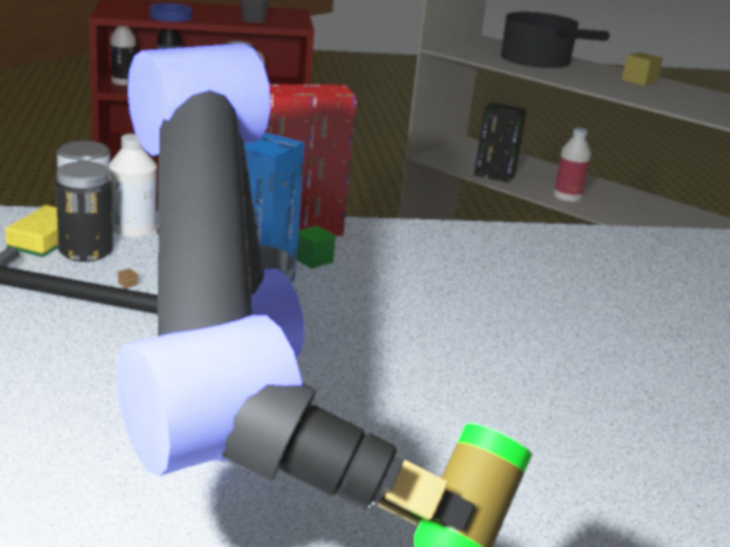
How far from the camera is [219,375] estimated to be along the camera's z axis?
0.675 meters

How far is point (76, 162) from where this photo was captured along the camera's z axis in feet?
4.330

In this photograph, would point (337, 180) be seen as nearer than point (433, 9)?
Yes

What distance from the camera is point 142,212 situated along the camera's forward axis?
4.605 feet

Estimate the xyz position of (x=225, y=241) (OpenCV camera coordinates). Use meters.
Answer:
(-0.110, -0.025, 0.778)

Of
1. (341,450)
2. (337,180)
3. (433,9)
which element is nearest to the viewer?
(341,450)

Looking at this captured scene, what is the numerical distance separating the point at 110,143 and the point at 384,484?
2.383 metres

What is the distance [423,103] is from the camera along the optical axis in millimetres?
2496

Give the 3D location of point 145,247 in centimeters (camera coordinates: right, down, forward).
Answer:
(-31.0, -3.7, 138.6)

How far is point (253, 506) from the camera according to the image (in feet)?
2.989

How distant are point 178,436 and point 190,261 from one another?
0.154 m

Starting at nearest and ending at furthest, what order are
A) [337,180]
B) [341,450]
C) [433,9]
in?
1. [341,450]
2. [337,180]
3. [433,9]

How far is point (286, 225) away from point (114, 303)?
0.239 m

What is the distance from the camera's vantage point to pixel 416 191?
2615mm

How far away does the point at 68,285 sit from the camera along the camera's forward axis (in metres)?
1.216

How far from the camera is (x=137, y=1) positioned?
2743 mm

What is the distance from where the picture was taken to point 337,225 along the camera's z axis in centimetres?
147.0

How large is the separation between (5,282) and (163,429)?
66.0cm

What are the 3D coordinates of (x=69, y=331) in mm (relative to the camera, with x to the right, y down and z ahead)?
(-350, 69, 1158)

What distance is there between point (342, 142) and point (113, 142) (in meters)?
1.618

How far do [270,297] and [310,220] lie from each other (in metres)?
0.522
